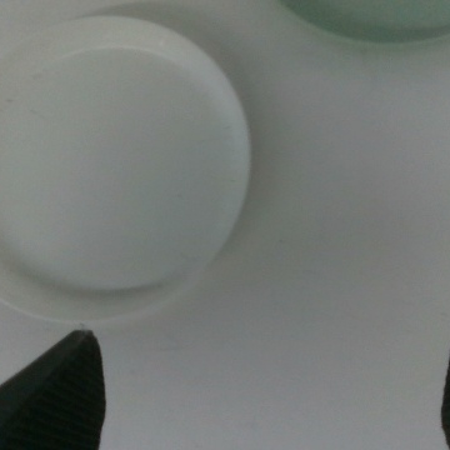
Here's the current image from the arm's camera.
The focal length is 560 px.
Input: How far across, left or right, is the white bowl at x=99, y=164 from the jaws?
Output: Left 94mm
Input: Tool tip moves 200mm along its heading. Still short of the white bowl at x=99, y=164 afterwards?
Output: Yep
